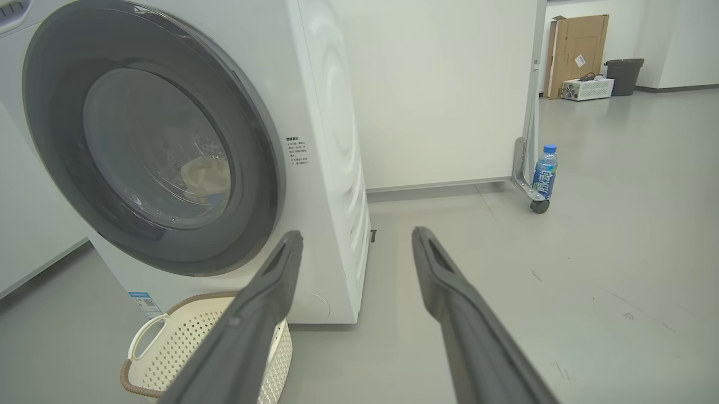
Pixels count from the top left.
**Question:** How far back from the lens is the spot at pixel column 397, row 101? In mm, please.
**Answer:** Its depth is about 1002 mm.

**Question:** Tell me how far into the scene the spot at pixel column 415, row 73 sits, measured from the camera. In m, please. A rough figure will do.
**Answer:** Maybe 0.95 m.

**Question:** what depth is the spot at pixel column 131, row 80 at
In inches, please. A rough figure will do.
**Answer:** Estimated at 17 in.

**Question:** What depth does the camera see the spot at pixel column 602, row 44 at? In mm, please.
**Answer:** Somewhere near 2219 mm.

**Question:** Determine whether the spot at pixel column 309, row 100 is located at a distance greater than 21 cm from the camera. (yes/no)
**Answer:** yes

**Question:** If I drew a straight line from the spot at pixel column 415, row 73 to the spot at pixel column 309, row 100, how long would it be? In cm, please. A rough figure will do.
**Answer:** 68 cm

